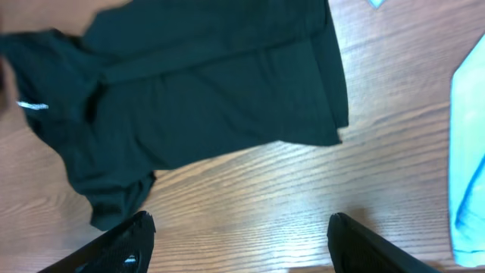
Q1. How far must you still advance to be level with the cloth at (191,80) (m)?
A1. 0.305 m forward.

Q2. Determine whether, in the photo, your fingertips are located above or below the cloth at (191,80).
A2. The fingertips appear below the cloth at (191,80) in the photo.

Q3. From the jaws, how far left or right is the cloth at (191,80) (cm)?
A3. Around 7.7 cm to the left.

